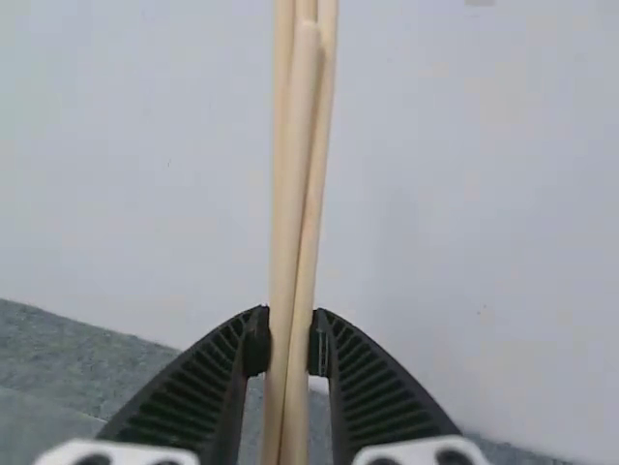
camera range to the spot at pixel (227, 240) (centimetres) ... 35.3
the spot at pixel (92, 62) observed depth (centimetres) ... 30.6
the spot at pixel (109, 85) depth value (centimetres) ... 31.1
